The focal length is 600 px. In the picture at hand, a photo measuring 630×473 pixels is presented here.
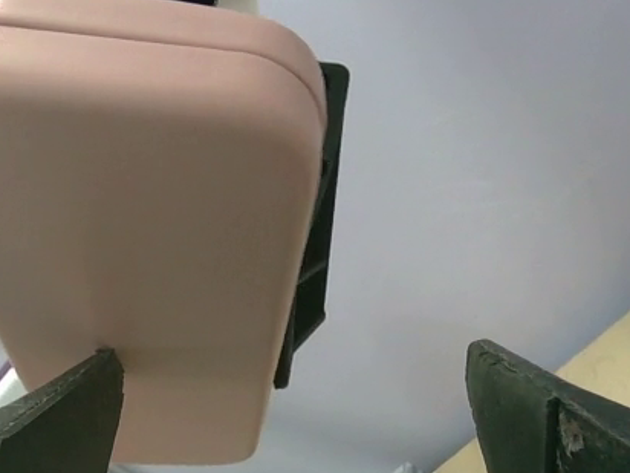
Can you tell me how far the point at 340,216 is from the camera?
62.9 cm

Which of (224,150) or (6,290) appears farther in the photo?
(6,290)

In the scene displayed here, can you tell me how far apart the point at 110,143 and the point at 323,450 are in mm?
744

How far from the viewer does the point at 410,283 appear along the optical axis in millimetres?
652

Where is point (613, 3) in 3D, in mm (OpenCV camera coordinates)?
(247, -191, 515)

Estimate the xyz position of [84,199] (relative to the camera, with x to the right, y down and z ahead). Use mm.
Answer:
(-42, -7, 109)

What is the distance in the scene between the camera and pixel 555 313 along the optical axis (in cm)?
64.1

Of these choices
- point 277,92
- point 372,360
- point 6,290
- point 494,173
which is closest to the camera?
point 277,92

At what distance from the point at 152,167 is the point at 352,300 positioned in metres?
0.578

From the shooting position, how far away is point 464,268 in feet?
2.088

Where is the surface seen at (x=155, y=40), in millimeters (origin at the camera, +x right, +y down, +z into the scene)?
(-28, -34, 105)

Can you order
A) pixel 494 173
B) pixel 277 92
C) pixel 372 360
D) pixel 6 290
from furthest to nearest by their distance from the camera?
pixel 372 360
pixel 494 173
pixel 6 290
pixel 277 92

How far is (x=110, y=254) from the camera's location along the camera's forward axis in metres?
0.120

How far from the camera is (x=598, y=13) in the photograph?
1.707ft

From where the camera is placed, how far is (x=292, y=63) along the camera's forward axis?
110 mm

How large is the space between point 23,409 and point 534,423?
0.300 ft

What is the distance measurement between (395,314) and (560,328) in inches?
6.96

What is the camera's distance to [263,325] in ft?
0.458

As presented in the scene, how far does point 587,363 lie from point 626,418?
0.579m

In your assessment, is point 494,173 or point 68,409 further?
point 494,173

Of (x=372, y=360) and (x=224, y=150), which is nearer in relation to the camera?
(x=224, y=150)

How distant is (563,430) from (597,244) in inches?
22.15

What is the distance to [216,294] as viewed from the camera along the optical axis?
0.428 ft
